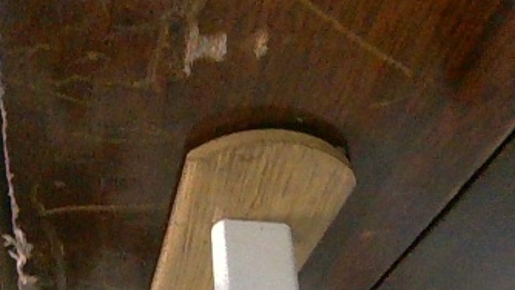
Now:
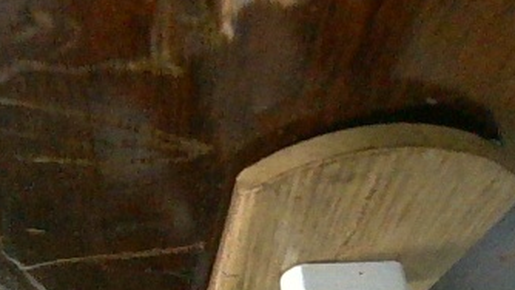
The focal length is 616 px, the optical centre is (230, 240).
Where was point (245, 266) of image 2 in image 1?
moved
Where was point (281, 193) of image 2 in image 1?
moved
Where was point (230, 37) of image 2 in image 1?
moved
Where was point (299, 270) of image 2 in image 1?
moved
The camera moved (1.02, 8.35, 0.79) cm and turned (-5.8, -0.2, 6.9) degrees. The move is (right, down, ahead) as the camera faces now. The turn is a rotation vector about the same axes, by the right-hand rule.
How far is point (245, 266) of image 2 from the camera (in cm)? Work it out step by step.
Same point in image 1: it moved, so can't triangulate
Estimated depth: about 7.0 cm
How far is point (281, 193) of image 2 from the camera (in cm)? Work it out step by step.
Same point in image 1: it moved, so can't triangulate
Estimated depth: about 6.0 cm
